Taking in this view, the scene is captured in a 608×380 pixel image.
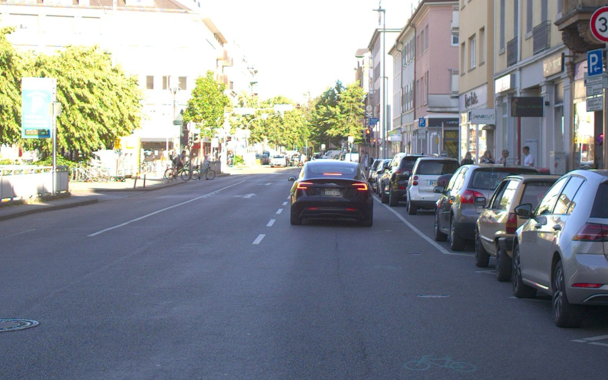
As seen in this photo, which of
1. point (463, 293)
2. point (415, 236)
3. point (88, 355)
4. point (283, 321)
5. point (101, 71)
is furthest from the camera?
point (101, 71)

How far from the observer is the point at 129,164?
233 feet

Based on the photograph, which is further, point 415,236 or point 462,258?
point 415,236

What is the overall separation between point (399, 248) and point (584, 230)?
378 inches

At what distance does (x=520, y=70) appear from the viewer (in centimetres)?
4744

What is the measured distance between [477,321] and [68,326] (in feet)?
12.4

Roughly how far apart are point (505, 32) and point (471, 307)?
135ft

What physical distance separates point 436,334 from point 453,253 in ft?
30.8

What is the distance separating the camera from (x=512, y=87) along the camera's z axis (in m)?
49.3

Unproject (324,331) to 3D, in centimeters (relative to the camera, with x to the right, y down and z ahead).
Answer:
(17, 119, 1117)

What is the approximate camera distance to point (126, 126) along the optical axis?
2886 inches

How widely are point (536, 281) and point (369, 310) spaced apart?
7.19 ft

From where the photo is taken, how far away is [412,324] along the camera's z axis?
38.8 ft

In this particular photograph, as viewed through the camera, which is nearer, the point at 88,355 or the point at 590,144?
the point at 88,355

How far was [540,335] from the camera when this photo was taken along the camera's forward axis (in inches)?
444

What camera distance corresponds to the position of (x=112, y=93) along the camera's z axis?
2700 inches

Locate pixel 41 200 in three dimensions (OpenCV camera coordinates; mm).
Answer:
(-7360, 283, 36990)

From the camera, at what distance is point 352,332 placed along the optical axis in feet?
36.5

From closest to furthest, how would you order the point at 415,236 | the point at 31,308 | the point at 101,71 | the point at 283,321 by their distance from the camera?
1. the point at 283,321
2. the point at 31,308
3. the point at 415,236
4. the point at 101,71

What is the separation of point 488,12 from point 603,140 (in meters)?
26.5

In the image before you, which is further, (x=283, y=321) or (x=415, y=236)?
(x=415, y=236)

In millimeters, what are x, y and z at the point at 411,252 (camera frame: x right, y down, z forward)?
(1669, 970, 20499)

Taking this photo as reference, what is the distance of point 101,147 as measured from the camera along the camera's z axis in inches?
2698
